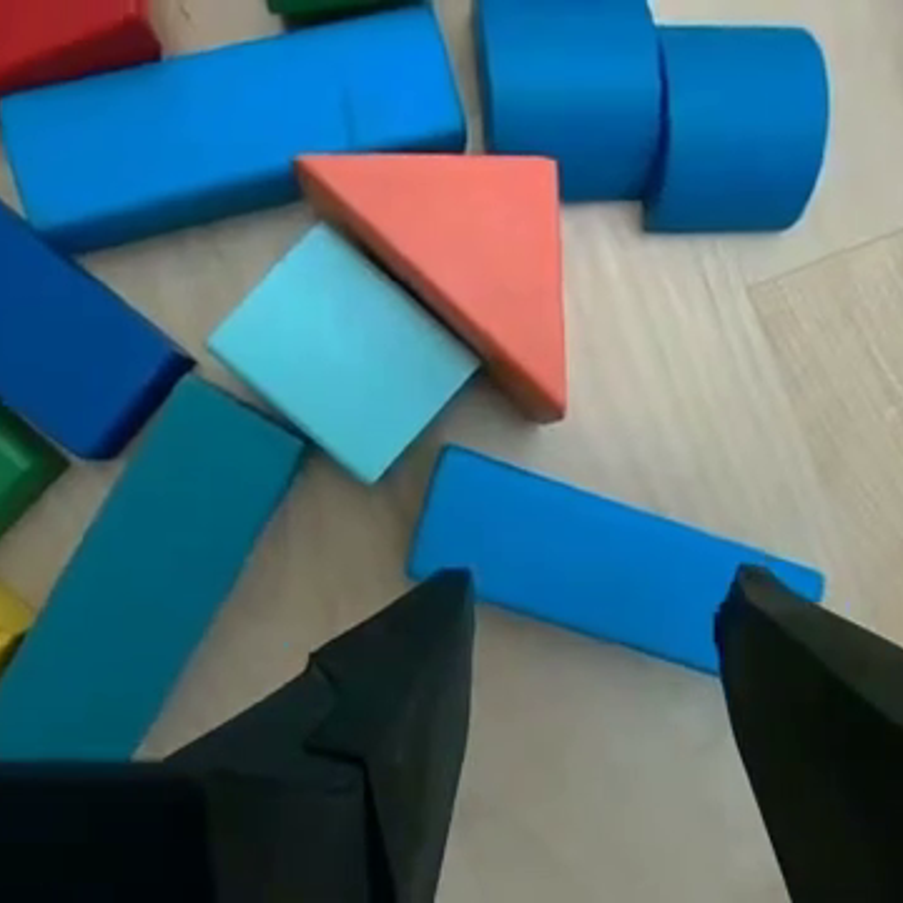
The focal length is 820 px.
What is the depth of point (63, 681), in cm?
13.7
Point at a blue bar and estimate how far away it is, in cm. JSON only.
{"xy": [615, 563], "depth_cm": 14.6}
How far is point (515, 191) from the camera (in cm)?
13.1
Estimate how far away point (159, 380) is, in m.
0.141
